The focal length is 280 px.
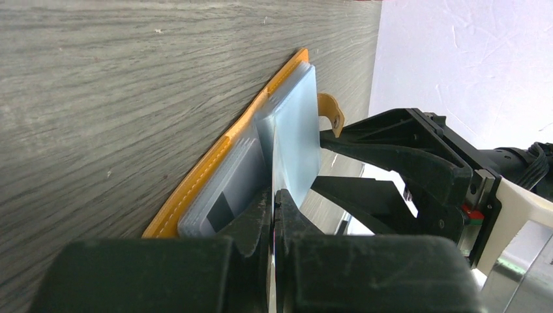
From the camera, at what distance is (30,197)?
63mm

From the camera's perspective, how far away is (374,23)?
47.7 centimetres

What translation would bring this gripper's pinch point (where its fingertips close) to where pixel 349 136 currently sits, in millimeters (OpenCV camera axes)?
(60, -35, 69)

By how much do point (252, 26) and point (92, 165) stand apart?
96mm

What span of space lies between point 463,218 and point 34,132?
0.187 meters

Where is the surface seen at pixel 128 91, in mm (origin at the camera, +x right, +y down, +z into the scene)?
(-43, -19, 81)

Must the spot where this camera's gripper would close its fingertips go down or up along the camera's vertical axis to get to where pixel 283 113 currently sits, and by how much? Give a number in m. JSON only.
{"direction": "up", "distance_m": 0.042}

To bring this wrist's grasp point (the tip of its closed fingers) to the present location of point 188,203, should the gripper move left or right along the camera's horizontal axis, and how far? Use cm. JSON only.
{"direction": "left", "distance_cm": 3.1}

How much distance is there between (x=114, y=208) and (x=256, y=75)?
0.307 feet

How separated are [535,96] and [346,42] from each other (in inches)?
16.49

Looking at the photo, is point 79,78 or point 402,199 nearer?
point 79,78

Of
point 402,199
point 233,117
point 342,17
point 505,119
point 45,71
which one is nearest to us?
point 45,71

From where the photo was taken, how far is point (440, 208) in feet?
0.581

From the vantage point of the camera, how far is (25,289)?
65 millimetres

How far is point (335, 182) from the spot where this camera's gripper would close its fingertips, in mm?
113

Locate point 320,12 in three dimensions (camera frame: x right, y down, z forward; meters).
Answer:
(0.034, -0.113, 0.218)

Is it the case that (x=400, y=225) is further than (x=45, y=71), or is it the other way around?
(x=400, y=225)

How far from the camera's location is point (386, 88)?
1.912ft

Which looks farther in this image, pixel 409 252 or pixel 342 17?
pixel 342 17

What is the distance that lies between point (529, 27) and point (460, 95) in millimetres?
136

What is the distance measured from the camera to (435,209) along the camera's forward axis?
182mm

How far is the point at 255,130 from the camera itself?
140 millimetres

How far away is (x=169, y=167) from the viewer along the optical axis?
101mm

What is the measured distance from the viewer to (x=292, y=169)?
18.0cm

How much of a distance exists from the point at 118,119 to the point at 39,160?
2.2 cm

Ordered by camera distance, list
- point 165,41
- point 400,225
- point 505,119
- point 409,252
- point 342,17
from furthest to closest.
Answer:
point 505,119, point 342,17, point 400,225, point 165,41, point 409,252

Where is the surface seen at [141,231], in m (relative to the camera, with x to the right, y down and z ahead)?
(-0.045, 0.025, 0.094)
